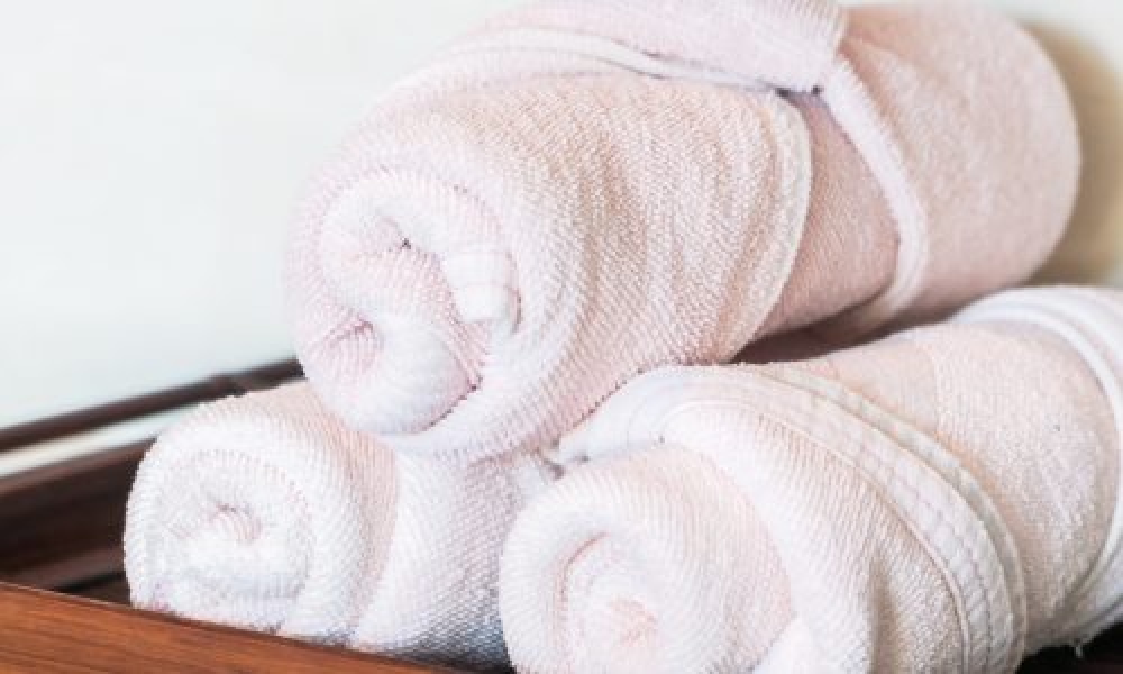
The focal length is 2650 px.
Which one is less deep in the scene, the spot at (x=84, y=37) or the spot at (x=436, y=187)?
the spot at (x=436, y=187)
How far is the rolled towel @ (x=324, y=533) from me, looking through this camera?
30.5 inches
Depth to the spot at (x=892, y=122), please.
34.6 inches
depth of the spot at (x=1076, y=574)
32.1 inches
